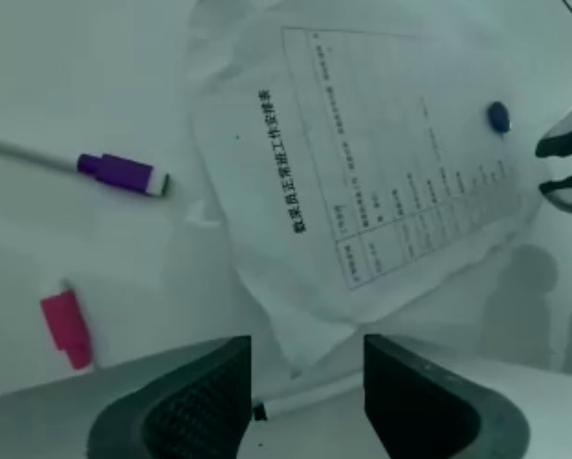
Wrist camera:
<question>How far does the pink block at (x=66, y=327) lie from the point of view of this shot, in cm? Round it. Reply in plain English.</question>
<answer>The range from the camera to the pink block at (x=66, y=327) is 11 cm.</answer>
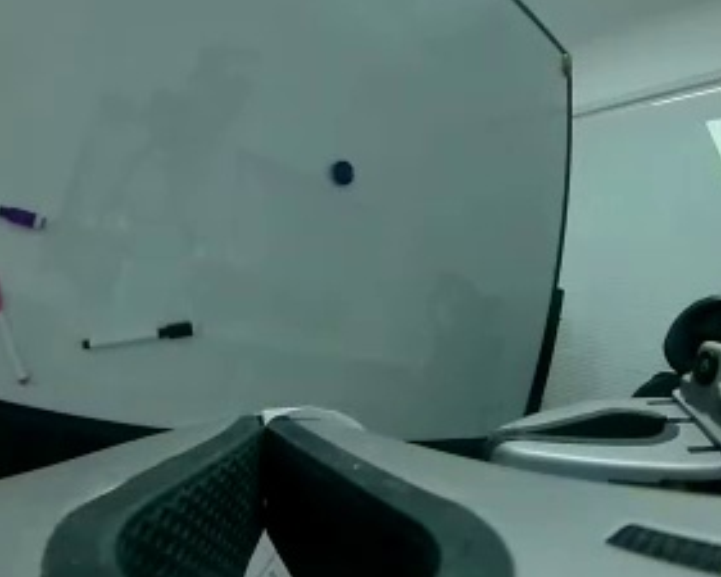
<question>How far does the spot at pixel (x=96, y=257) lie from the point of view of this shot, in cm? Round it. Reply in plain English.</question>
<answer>The range from the camera to the spot at pixel (x=96, y=257) is 31 cm.</answer>
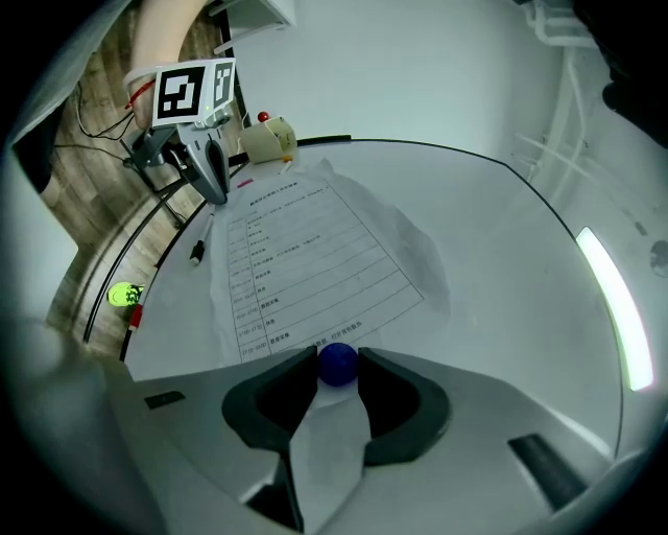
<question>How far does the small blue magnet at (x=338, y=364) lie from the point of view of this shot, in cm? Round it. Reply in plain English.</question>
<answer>The range from the camera to the small blue magnet at (x=338, y=364) is 10 cm.</answer>
